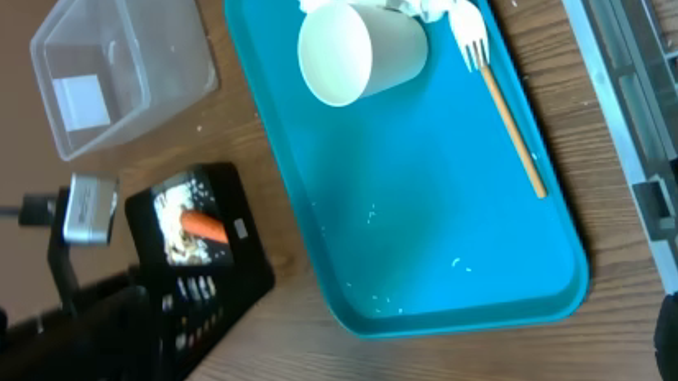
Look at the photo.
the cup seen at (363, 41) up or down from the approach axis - Down.
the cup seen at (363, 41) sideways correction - 32 millimeters to the left.
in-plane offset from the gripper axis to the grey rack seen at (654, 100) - 130 millimeters to the right, 36 millimeters down.
